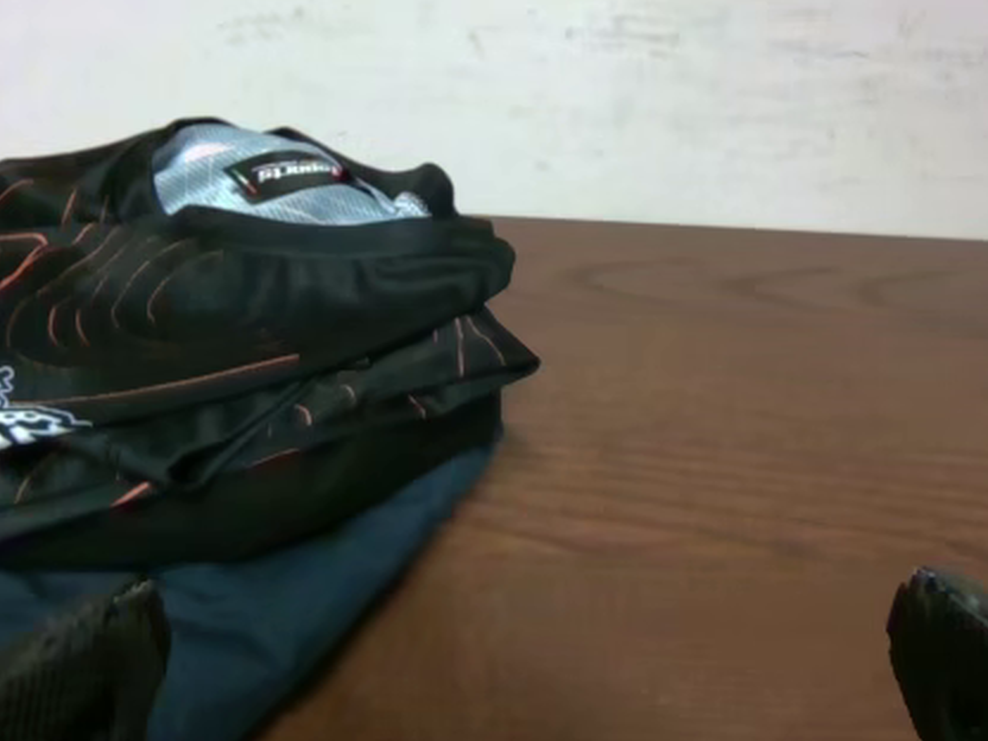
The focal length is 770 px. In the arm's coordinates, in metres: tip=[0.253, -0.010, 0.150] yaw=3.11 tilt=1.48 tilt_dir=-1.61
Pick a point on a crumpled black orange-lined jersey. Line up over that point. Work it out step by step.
Crumpled black orange-lined jersey: at (124, 362)
Going straight down, the gripper lands: below the picture
Offset right in the picture ≈ -0.118 m
Offset up in the picture ≈ 0.128 m
Picture right, in the arm's axes = (cos(yaw), sin(yaw)) = (cos(3.11), sin(3.11)) = (-1.000, 0.032)
Picture up, in the arm's axes = (-sin(yaw), cos(yaw)) = (-0.032, -1.000)
Move = offset right × picture right + offset up × picture up = -0.118 × (-1.000, 0.032) + 0.128 × (-0.032, -1.000) = (0.114, -0.132) m
New position = tip + move = (0.253, -0.010) + (0.114, -0.132) = (0.367, -0.142) m
Length of the move = √(0.114² + (-0.132)²) = 0.174 m
Lined up to begin with (within 0.02 m)? 0.174 ≥ 0.02, so no
